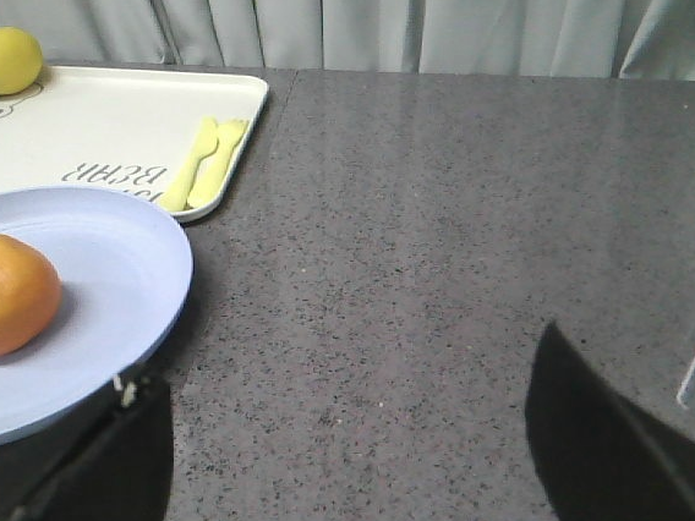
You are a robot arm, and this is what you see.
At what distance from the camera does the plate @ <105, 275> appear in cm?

Roughly 41.6 cm.

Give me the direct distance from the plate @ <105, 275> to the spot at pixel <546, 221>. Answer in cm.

Roughly 33.1 cm.

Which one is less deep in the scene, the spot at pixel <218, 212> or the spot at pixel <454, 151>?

The spot at pixel <218, 212>.

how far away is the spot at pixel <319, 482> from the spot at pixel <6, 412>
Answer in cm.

Roughly 17.7 cm.

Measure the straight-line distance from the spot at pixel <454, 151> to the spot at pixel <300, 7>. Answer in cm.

Roughly 26.0 cm.

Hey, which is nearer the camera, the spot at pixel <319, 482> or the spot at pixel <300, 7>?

The spot at pixel <319, 482>.

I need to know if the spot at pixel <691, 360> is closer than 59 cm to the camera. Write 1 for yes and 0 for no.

1

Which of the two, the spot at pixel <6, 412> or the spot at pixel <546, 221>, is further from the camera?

The spot at pixel <546, 221>.

